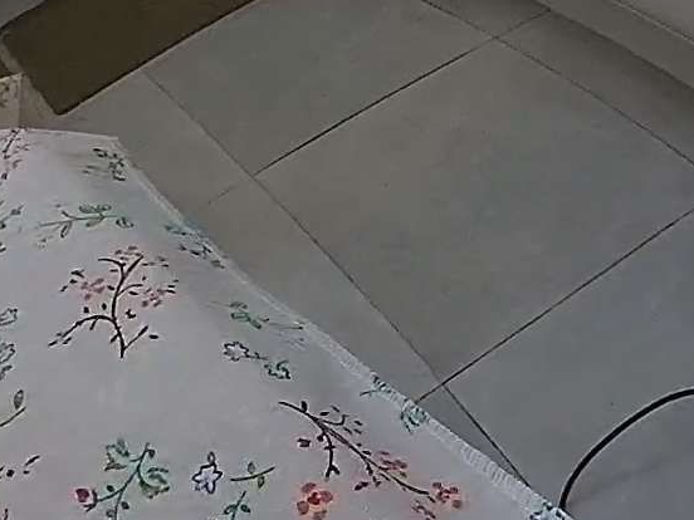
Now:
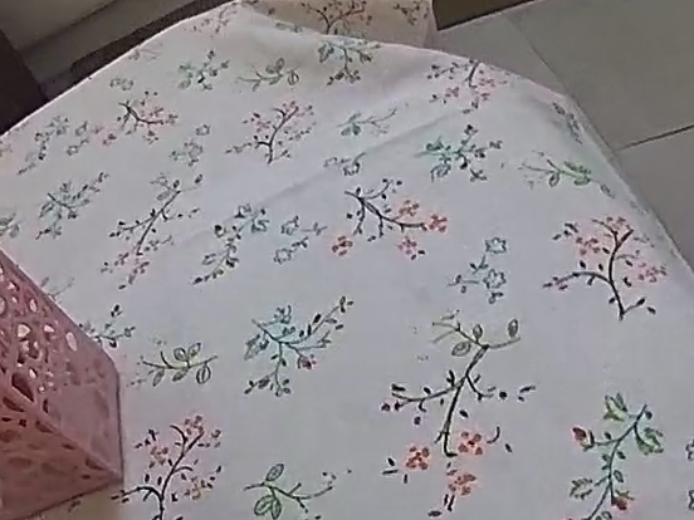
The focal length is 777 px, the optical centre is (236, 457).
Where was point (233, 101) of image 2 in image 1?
out of view
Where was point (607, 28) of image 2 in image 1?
[243, 55]
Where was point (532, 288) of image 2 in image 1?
[38, 351]
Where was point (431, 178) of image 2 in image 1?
out of view
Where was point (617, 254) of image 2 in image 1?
[122, 287]
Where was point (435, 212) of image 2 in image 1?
out of view
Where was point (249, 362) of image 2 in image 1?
out of view
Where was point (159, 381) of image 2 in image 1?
out of view
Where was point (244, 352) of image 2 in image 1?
out of view
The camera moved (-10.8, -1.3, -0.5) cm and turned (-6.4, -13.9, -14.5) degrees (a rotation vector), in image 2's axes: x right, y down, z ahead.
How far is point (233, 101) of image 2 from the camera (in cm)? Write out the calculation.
Match in image 1: out of view, so can't triangulate
Depth by eye ≈ 44.6 cm
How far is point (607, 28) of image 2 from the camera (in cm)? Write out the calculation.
Match in image 1: (243, 55)
Lens distortion: too large to triangulate
Depth by eye ≈ 70.7 cm
